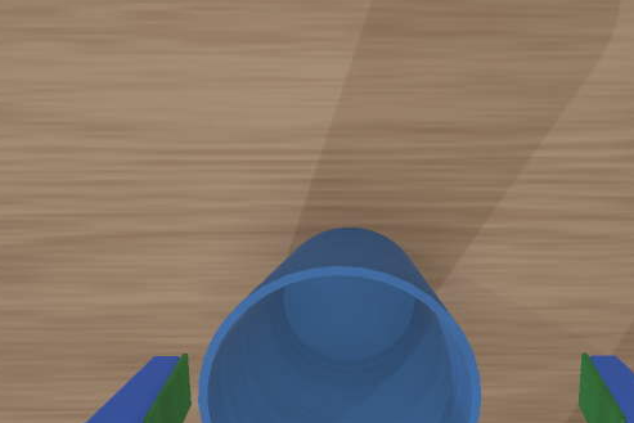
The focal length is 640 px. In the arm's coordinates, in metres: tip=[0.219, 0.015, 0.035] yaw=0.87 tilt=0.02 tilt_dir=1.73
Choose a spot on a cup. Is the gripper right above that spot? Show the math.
Cup: pixel (341, 360)
Going straight down, the gripper lands at: (381, 279)
Offset right in the picture ≈ -0.018 m
Offset up in the picture ≈ -0.069 m
Picture right, in the arm's axes = (cos(yaw), sin(yaw)) = (cos(0.87), sin(0.87)) = (0.645, 0.764)
Picture up, in the arm's axes = (-sin(yaw), cos(yaw)) = (-0.764, 0.645)
Move = offset right × picture right + offset up × picture up = -0.018 × (0.645, 0.764) + (-0.069) × (-0.764, 0.645) = (0.041, -0.058) m
New position = tip + move = (0.219, 0.015) + (0.041, -0.058) = (0.260, -0.043) m
Distance to move = √(0.041² + (-0.058)²) = 0.071 m
Lined up (within 0.02 m)? 0.071 ≥ 0.02, so no
